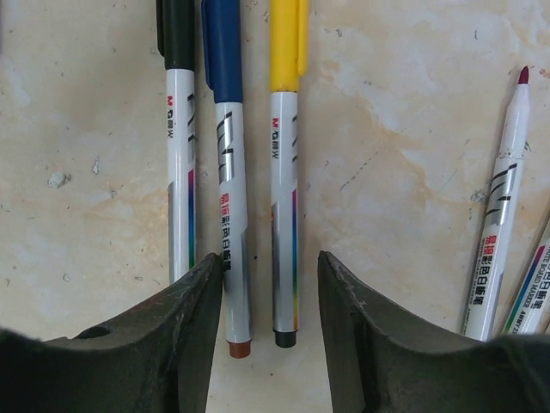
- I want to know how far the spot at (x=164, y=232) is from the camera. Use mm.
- It's about 149 mm away.
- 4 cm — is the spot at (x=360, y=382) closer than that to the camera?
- No
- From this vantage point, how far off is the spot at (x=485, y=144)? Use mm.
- 152 mm, roughly.
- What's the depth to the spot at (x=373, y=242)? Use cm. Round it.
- Roughly 15 cm.
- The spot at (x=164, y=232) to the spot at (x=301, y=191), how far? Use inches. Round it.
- I get 2 in.
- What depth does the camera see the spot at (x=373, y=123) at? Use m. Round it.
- The depth is 0.15 m.
